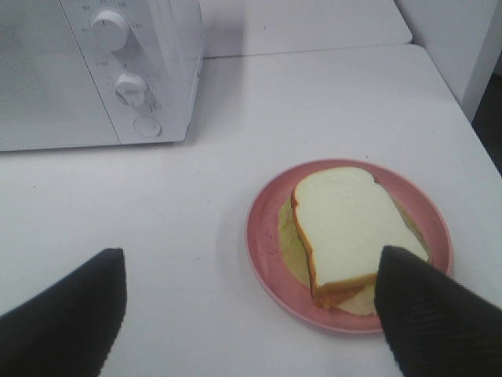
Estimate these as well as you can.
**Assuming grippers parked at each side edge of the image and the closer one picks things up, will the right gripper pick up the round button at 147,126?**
no

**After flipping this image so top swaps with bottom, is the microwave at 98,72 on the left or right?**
left

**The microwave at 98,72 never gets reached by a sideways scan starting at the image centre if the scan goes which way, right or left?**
right

